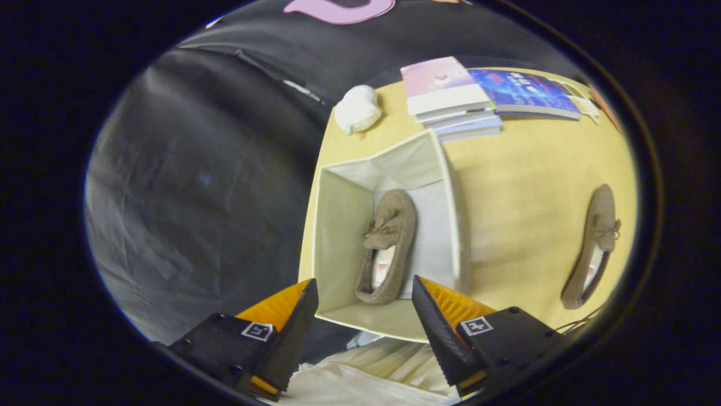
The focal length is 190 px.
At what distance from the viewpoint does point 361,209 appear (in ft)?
1.197

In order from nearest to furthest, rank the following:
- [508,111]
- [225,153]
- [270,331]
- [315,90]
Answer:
[270,331], [508,111], [225,153], [315,90]

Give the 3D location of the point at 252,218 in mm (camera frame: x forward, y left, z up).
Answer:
(553, 359, -56)

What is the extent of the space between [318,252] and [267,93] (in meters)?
0.696

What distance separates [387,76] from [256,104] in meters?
0.524

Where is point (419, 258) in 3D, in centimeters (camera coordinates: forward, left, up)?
(30.7, -10.4, -11.0)

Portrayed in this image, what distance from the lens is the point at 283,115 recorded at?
24.72 inches

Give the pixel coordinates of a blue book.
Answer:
(525, 92)

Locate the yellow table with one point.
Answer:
[528,192]

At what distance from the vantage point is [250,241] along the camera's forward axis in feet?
1.796

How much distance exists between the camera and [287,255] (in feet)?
2.156

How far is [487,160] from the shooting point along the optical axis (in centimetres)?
29.2

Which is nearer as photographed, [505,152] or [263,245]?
[505,152]

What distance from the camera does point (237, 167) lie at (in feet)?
1.655

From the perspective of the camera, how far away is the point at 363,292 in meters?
0.309

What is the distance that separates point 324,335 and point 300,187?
77.1cm

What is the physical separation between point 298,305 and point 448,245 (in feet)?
0.871

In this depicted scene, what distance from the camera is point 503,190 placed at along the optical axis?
0.262 m

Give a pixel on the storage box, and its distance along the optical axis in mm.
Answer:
[344, 228], 321 mm

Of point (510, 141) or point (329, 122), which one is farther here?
point (329, 122)
